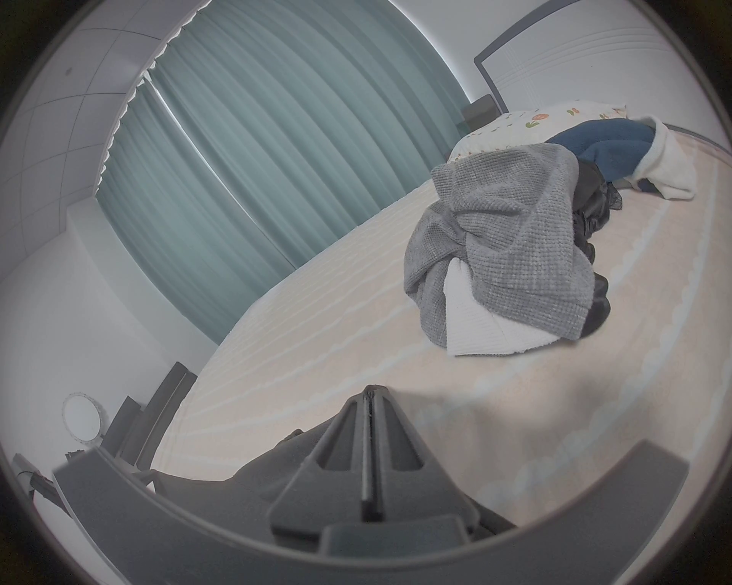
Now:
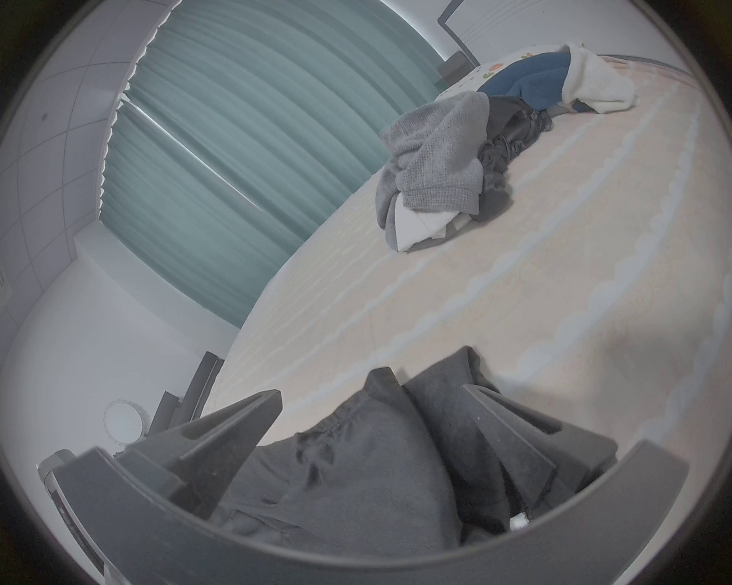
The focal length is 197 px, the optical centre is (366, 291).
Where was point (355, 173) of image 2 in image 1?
[362, 205]
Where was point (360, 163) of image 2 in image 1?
[369, 195]
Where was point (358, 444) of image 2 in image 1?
out of view
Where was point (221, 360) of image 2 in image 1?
[192, 375]
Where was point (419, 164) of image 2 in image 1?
[527, 248]
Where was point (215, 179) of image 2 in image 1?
[216, 184]
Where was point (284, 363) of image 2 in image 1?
[261, 450]
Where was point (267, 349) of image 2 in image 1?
[239, 408]
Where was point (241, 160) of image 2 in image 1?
[247, 169]
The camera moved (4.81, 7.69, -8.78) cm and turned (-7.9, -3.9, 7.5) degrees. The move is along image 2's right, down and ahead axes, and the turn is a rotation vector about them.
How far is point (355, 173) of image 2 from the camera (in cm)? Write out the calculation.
Match in image 1: (362, 205)
Lens distortion: too large to triangulate
Estimated depth ≈ 115.8 cm
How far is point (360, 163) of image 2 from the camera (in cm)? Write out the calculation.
Match in image 1: (369, 195)
Lens distortion: too large to triangulate
Estimated depth ≈ 111.1 cm
